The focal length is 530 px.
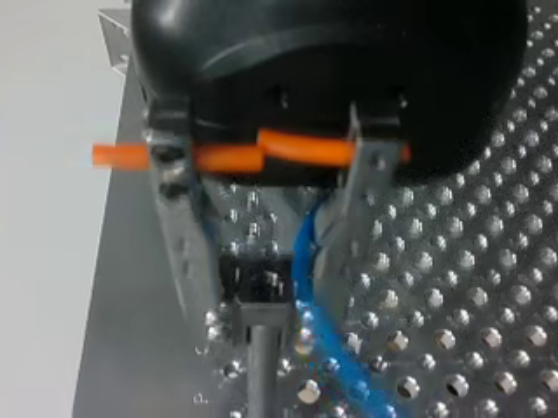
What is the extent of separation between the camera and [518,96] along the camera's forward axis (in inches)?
12.93

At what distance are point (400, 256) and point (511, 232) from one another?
0.194 feet

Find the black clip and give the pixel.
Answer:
(255, 277)

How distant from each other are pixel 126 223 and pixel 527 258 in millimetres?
194

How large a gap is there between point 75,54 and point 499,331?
0.980ft

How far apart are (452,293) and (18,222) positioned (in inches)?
8.32

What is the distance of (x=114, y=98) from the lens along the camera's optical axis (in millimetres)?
321

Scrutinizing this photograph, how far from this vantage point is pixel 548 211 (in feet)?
0.90

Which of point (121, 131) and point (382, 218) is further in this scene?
point (121, 131)

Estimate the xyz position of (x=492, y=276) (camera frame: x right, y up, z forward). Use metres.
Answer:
(0.099, -0.031, 0.248)

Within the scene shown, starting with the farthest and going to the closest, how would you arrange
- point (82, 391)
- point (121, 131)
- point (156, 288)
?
point (121, 131) → point (156, 288) → point (82, 391)

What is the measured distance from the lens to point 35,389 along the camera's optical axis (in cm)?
21.0

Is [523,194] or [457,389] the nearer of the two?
[457,389]

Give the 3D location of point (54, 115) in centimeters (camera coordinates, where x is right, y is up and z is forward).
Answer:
(-13.1, 5.4, 31.0)

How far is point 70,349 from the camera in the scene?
22.1cm

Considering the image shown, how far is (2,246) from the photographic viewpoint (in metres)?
0.25

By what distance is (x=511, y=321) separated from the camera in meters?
0.23

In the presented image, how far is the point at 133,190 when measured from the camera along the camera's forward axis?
0.27 metres
